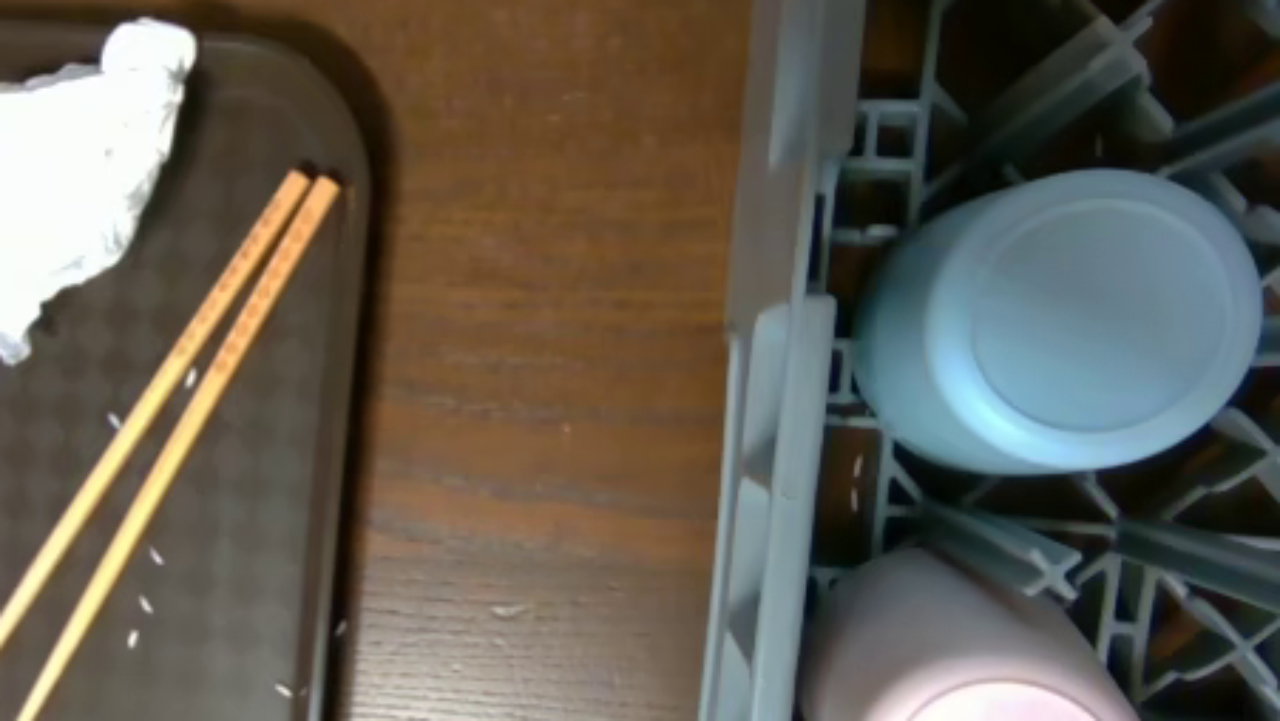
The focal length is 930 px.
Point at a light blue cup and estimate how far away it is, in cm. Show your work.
Position in the image: (1065, 305)
Opposite edges: (1034, 182), (1082, 471)
Span in the image = sqrt((1082 - 1034)^2 + (471 - 182)^2) = 293 px
Real span ≈ 5.6 cm
Depth = focal length * real span / span in the image = 930 * 5.6 / 293 = 17.8 cm
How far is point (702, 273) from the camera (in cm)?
28.5
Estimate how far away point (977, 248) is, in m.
0.177
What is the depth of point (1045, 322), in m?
0.172
